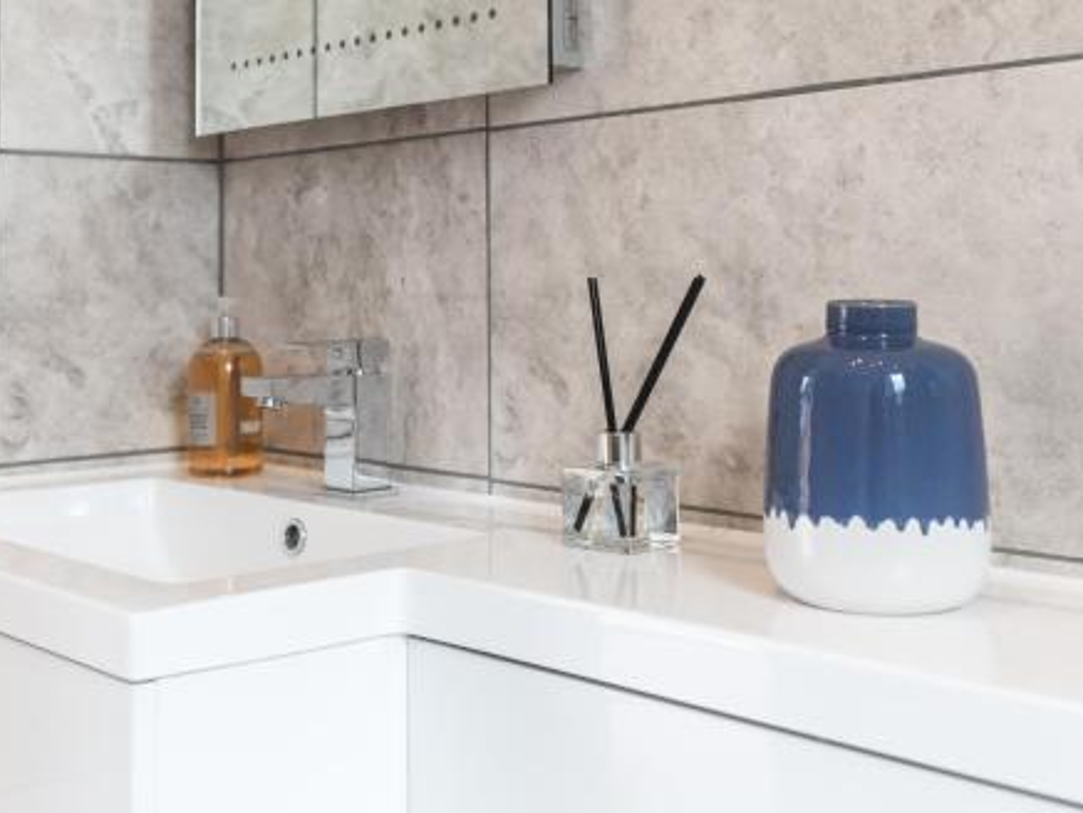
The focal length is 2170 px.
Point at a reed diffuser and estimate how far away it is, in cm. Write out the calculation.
Position in the image: (620, 467)
Edges: (615, 549), (697, 276)
Apparent span = sqrt((697 - 615)**2 + (549 - 276)**2) = 285 px
True span ~ 24.0 cm
Distance = focal length * true span / apparent span = 2170 * 24.0 / 285 = 182.7 cm
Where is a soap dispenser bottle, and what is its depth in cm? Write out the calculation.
Position in the image: (224, 405)
Edges: (224, 301), (224, 474)
Apparent span = 474 - 301 = 173 px
True span ~ 18.6 cm
Distance = focal length * true span / apparent span = 2170 * 18.6 / 173 = 233.3 cm
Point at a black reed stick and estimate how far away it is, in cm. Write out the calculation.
Position in the image: (605, 405)
Edges: (596, 278), (620, 534)
Apparent span = sqrt((620 - 596)**2 + (534 - 278)**2) = 257 px
True span ~ 22.0 cm
Distance = focal length * true span / apparent span = 2170 * 22.0 / 257 = 185.8 cm
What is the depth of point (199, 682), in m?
1.614
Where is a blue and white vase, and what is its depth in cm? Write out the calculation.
Position in the image: (876, 467)
Edges: (863, 301), (888, 613)
Apparent span = sqrt((888 - 863)**2 + (613 - 301)**2) = 313 px
True span ~ 22.7 cm
Distance = focal length * true span / apparent span = 2170 * 22.7 / 313 = 157.4 cm
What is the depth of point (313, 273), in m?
2.328
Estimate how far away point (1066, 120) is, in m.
1.674
